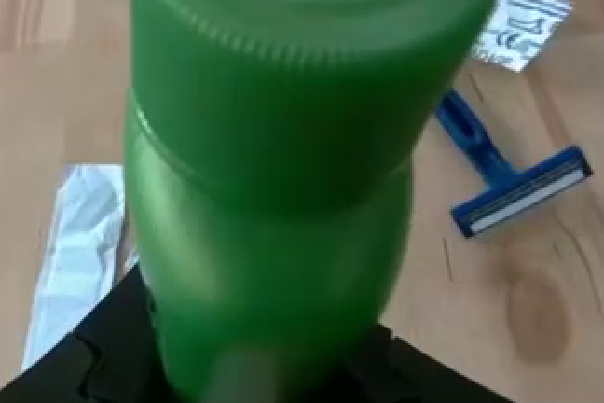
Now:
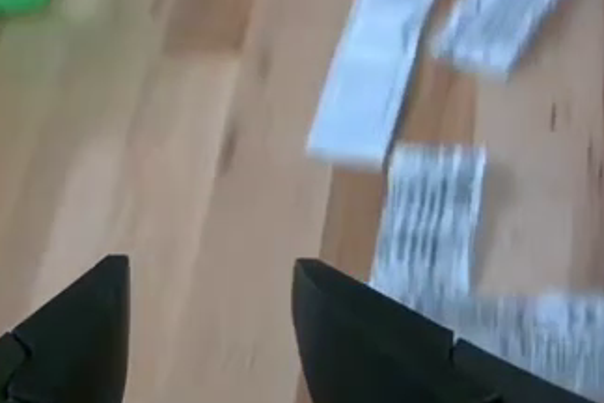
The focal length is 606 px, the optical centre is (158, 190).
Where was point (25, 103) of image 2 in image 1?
out of view
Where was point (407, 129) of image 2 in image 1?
hidden
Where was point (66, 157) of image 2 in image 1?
out of view
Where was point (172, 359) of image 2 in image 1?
out of view
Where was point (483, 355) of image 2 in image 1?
on the gripper
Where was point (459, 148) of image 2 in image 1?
hidden
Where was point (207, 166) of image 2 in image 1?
out of view
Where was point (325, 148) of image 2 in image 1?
hidden
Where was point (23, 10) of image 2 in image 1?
out of view
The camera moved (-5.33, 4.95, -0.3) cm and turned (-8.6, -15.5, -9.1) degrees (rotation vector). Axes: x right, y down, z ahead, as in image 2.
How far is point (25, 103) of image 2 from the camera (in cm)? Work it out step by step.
Same point in image 1: out of view, so can't triangulate
Depth by eye ~ 29.1 cm
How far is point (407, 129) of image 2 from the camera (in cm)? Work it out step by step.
Same point in image 1: hidden, so can't triangulate
Depth by eye ~ 21.1 cm
